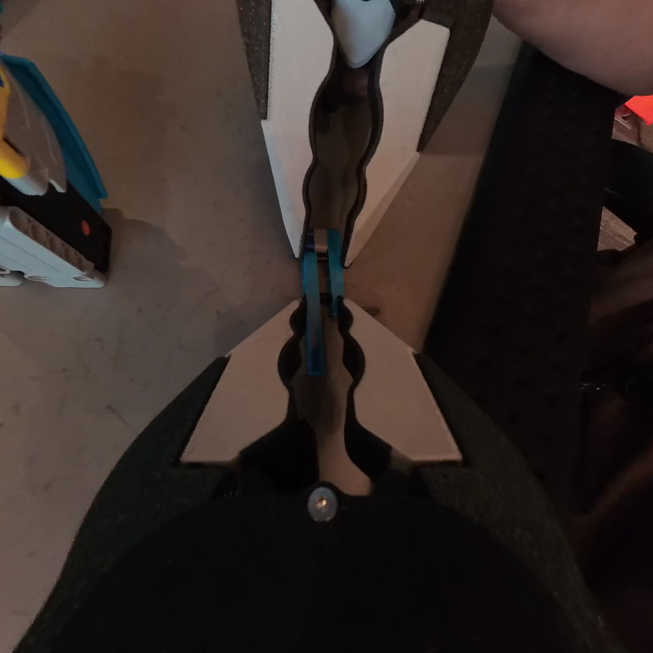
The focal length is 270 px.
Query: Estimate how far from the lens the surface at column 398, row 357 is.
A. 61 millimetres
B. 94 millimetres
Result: B.
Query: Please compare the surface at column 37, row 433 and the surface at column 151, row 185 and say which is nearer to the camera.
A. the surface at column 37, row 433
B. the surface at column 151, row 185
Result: A.
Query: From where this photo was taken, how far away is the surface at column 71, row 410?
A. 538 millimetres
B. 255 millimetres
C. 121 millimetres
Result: C.
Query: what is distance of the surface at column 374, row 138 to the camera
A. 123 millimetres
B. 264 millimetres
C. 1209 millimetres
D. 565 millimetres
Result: A.
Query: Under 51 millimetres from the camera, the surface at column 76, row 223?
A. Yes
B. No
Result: B.
